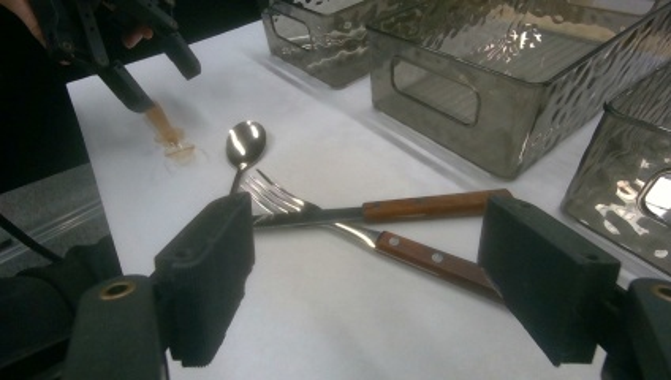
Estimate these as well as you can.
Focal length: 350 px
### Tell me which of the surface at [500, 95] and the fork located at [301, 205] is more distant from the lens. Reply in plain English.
Farther: the fork located at [301, 205]

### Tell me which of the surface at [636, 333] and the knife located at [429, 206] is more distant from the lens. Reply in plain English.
Farther: the knife located at [429, 206]

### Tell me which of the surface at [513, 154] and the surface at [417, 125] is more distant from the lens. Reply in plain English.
Farther: the surface at [417, 125]

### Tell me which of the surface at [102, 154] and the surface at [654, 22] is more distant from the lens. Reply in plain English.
Farther: the surface at [102, 154]

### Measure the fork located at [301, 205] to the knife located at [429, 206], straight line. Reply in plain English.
Estimated: 9.0 cm.

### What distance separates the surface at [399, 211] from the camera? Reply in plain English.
The depth is 22.4 cm.

